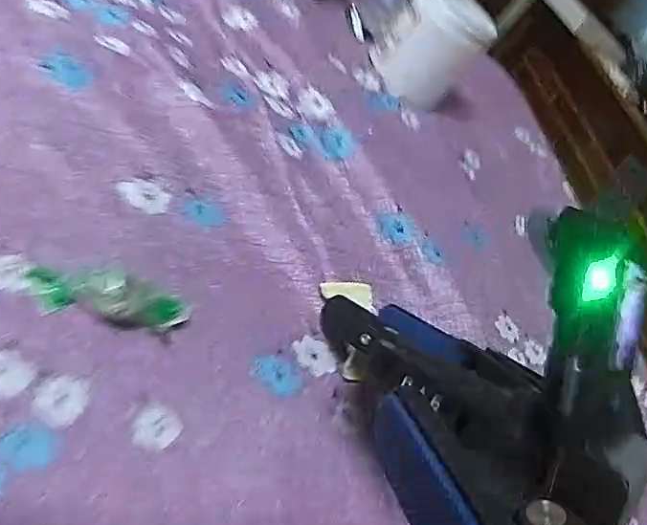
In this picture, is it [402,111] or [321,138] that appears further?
[402,111]

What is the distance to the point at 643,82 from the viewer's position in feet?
4.28

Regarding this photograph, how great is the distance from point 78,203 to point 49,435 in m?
0.11

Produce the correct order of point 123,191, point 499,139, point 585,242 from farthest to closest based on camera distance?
1. point 499,139
2. point 123,191
3. point 585,242

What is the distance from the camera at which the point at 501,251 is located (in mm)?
493

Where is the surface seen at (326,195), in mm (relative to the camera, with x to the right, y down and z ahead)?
(3, -42, 375)

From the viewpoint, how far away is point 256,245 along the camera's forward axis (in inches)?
12.28

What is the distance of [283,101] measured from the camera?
1.321ft

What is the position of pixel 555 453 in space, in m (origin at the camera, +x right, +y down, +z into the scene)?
(0.087, 0.068, 0.196)

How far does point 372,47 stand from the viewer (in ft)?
1.88

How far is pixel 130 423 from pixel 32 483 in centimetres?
4.8

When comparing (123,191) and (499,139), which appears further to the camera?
(499,139)

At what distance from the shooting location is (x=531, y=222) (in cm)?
56.5

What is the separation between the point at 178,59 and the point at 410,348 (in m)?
0.24

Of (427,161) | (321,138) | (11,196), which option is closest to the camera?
(11,196)

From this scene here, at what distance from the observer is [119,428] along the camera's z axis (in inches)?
8.27

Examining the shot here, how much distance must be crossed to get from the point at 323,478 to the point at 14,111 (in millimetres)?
234

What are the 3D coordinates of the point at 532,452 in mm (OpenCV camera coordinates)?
(78, 67, 197)

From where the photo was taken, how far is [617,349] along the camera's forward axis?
0.20 metres

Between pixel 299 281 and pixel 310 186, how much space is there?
77 millimetres

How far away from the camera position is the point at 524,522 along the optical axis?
0.266ft

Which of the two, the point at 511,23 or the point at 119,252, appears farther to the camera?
the point at 511,23

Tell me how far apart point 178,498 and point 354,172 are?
247 millimetres
